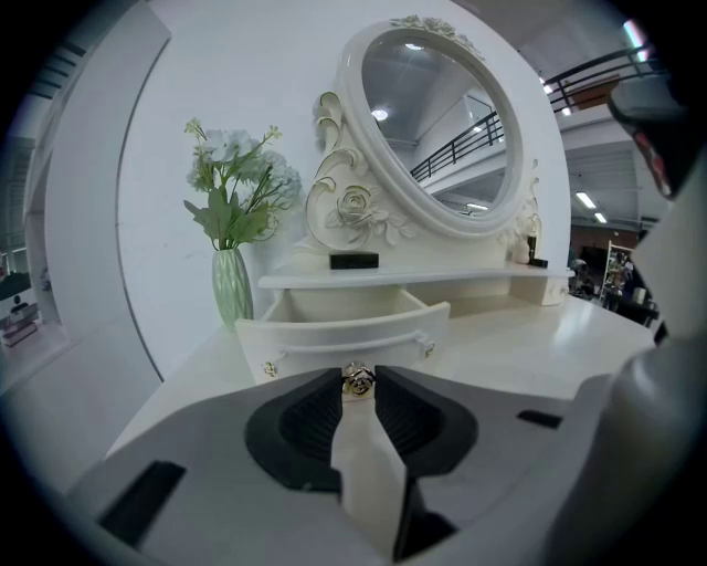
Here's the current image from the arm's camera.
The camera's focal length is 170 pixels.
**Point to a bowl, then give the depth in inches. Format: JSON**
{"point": null, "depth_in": null}

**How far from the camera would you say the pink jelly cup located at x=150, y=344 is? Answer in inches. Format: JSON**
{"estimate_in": null}

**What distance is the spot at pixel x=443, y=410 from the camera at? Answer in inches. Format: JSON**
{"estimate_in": 1.9}

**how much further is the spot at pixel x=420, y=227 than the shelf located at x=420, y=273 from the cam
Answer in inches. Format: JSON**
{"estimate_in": 4.5}

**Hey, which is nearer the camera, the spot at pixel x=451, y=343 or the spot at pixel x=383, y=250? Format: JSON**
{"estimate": "spot at pixel x=451, y=343"}

